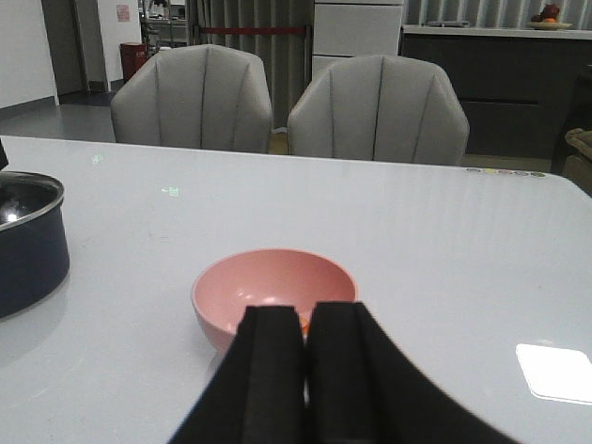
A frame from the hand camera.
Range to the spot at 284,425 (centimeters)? 7 cm
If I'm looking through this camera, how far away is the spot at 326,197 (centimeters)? 74 cm
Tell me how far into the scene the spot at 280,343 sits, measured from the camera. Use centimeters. 9 cm
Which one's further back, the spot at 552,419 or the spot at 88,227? the spot at 88,227
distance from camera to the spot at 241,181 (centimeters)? 79 cm
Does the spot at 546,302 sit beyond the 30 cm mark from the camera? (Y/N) Y
